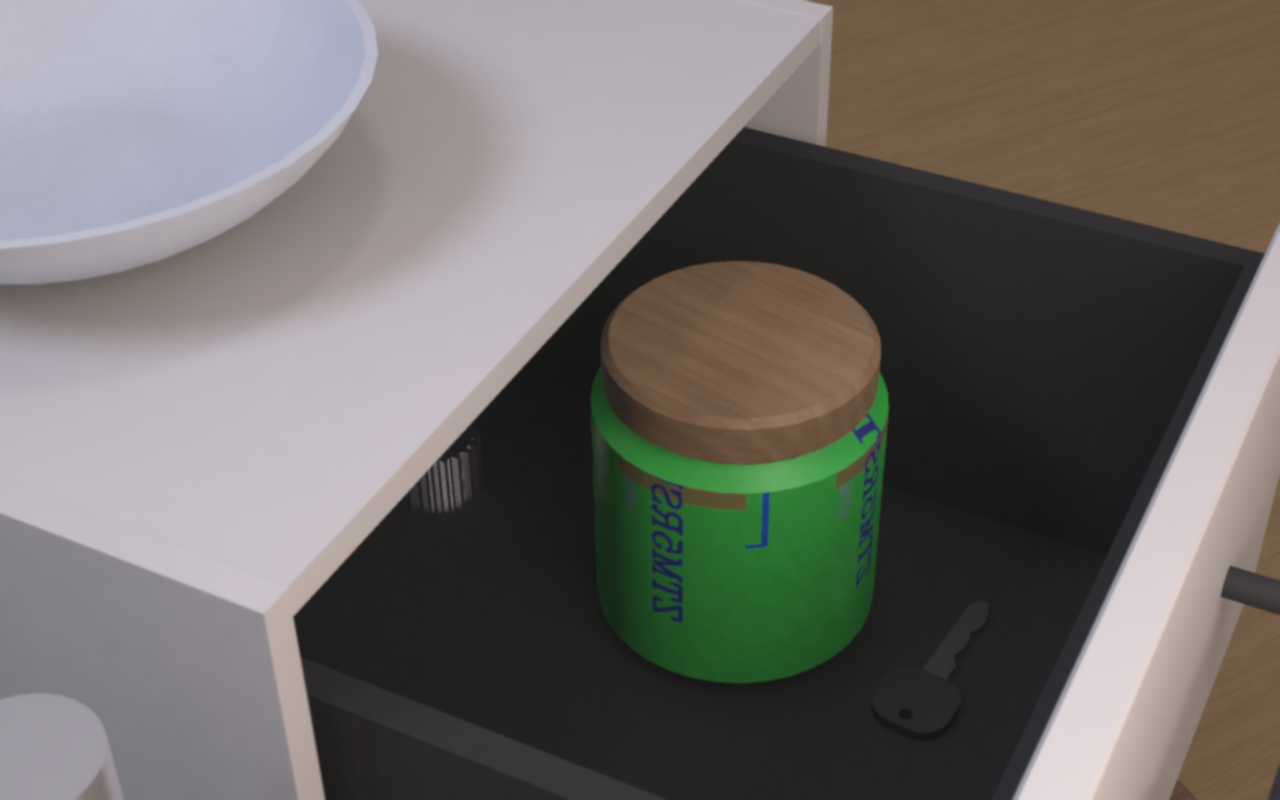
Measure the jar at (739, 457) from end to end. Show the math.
Physical size: about 11.4 cm
Edges: (739, 261), (739, 682)
Apparent size = 682 - 261 = 421 px
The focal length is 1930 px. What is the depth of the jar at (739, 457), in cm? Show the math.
Distance = focal length * physical size / apparent size = 1930 * 11.4 / 421 = 52.3 cm
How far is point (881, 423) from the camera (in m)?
0.504
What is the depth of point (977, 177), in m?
2.209
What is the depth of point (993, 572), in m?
0.568
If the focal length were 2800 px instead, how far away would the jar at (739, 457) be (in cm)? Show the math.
Distance = focal length * physical size / apparent size = 2800 * 11.4 / 421 = 75.8 cm
